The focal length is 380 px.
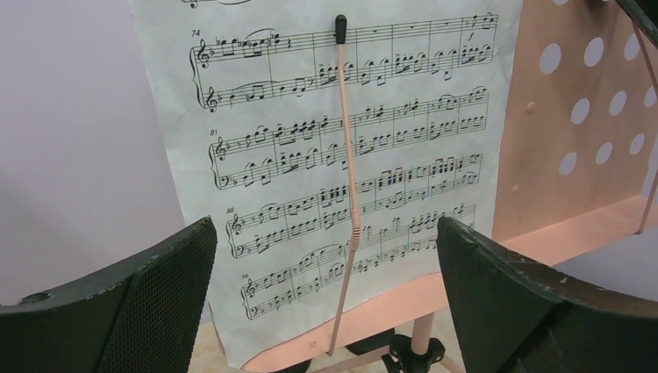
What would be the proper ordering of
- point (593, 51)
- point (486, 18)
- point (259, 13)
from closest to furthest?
point (259, 13) < point (486, 18) < point (593, 51)

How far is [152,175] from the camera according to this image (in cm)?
64.2

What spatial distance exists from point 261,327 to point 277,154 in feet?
0.347

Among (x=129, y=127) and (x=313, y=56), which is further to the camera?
(x=129, y=127)

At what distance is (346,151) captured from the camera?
215mm

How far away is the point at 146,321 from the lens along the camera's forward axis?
91 mm

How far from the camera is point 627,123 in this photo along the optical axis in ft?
1.029

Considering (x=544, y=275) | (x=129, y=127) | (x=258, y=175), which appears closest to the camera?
(x=544, y=275)

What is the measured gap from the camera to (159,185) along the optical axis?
656 mm

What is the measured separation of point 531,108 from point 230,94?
0.205 metres

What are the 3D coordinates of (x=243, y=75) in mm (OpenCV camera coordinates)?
(-40, -52, 176)

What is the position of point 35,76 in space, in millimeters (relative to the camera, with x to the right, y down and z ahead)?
(-400, -150, 504)

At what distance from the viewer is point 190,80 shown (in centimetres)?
16.7

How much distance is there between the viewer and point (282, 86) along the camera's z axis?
0.186 meters

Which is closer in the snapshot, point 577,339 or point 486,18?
point 577,339

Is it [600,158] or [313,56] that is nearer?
[313,56]

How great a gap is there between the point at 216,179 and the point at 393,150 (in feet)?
0.343

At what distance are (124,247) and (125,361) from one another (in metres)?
0.678

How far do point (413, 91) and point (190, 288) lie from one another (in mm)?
160

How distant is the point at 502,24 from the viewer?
8.80 inches

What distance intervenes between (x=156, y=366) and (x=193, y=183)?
0.102 m

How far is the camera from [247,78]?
0.178 metres

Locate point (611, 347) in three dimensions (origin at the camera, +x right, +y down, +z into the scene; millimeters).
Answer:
(44, 25, 59)
